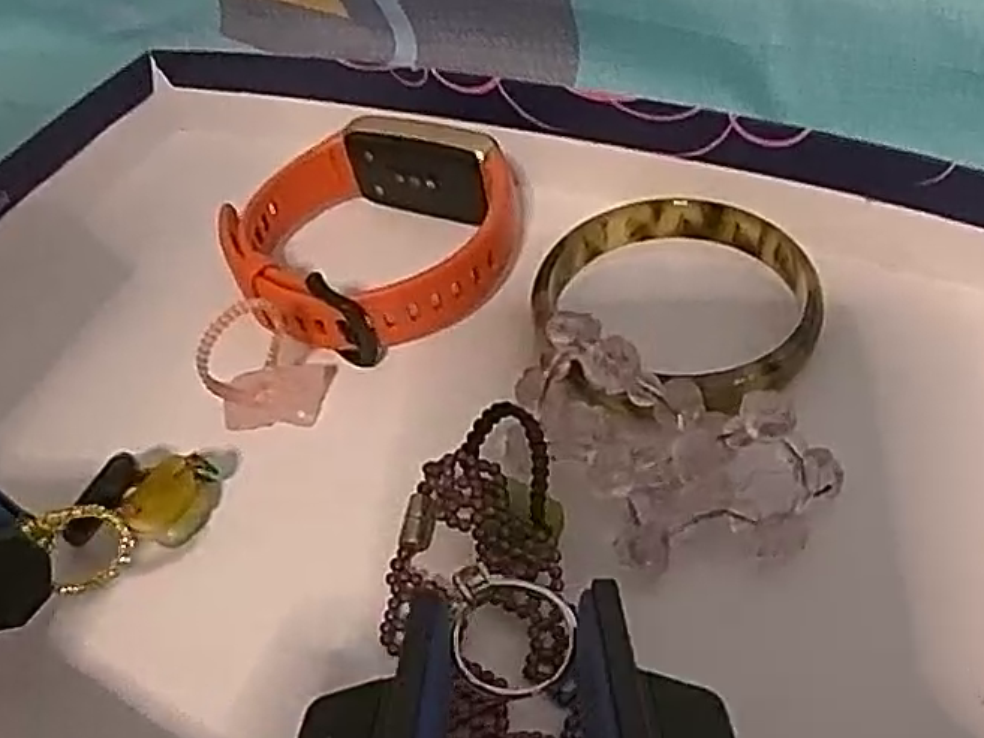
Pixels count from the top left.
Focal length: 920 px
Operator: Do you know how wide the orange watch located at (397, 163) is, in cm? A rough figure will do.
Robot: Best guess: 7 centimeters.
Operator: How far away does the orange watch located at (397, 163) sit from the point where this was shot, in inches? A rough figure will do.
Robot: Estimated at 9 inches.
